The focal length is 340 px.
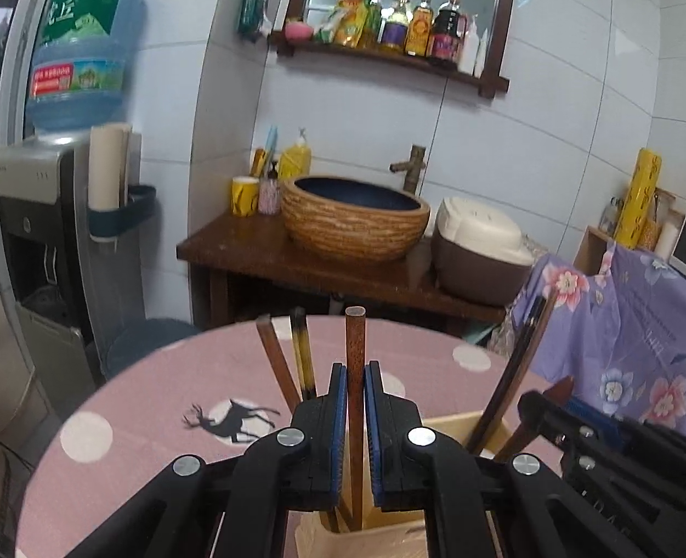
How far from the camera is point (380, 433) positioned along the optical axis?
0.080m

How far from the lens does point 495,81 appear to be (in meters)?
0.842

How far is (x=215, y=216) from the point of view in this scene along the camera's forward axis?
35.93 inches

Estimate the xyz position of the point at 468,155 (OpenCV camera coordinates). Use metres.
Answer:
(0.411, -0.412, 1.006)

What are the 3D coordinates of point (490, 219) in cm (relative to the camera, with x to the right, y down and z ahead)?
(31.2, -12.7, 66.0)

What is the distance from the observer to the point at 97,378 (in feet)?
2.191

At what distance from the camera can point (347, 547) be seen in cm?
13.7

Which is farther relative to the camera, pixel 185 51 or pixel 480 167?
pixel 480 167

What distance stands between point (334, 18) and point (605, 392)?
4.429ft

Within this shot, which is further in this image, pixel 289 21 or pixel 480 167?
pixel 480 167

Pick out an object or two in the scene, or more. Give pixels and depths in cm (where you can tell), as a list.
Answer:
- holder (372, 550): 14.8 cm
- upright chopstick (355, 358): 11.5 cm
- blue water jug (81, 50)

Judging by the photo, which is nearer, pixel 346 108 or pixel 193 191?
pixel 193 191

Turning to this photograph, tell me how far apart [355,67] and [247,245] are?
2.169 feet

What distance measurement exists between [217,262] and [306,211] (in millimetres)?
233

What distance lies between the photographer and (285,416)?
36.6 centimetres

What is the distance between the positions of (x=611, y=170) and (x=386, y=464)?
4.627 feet

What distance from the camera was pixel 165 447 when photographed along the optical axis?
0.286m

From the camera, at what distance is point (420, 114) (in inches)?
38.07
